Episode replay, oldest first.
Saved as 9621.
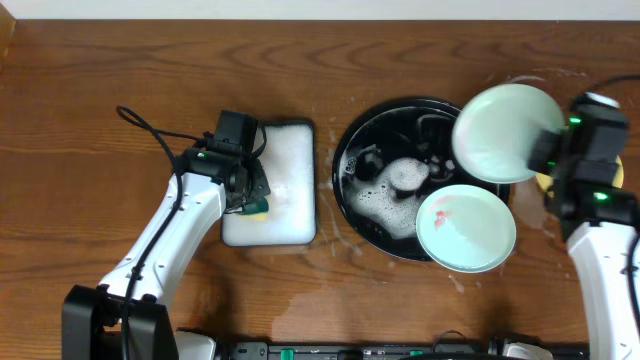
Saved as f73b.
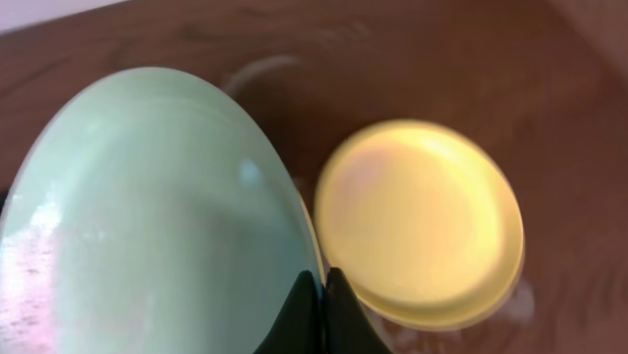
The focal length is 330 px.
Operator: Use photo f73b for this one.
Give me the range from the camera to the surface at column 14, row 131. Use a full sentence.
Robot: The surface at column 14, row 131 is at a depth of 32.8 cm.
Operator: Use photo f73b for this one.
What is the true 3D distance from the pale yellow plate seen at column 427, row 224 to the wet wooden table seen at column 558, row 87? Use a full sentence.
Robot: Between the pale yellow plate seen at column 427, row 224 and the wet wooden table seen at column 558, row 87, the distance is 23.8 cm.
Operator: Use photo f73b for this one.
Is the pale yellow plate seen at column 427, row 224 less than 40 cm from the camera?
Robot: Yep
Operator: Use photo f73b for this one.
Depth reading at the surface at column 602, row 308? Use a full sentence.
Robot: Measured from the camera, the surface at column 602, row 308 is 28.5 cm away.
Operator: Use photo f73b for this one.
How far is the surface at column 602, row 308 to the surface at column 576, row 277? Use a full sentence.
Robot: The actual distance between the surface at column 602, row 308 and the surface at column 576, row 277 is close to 3.0 cm.
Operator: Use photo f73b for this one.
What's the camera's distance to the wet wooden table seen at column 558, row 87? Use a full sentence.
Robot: The wet wooden table seen at column 558, row 87 is at a depth of 37.4 cm.
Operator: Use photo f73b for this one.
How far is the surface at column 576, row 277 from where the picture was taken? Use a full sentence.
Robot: The surface at column 576, row 277 is at a depth of 29.5 cm.
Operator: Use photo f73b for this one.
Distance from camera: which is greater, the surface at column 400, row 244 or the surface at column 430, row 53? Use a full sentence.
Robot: Measured from the camera, the farther of the surface at column 400, row 244 and the surface at column 430, row 53 is the surface at column 430, row 53.
